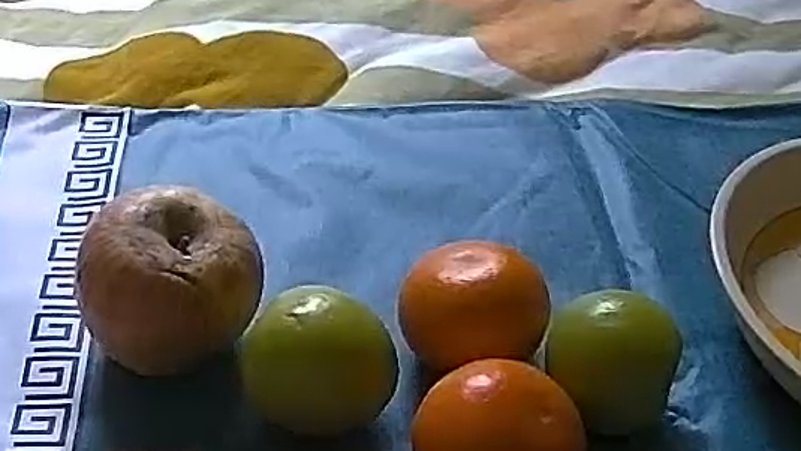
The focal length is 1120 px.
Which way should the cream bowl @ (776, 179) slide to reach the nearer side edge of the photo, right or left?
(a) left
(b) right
b
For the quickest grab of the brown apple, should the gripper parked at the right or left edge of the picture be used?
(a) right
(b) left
b
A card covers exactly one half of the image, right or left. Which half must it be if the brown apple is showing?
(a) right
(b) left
a
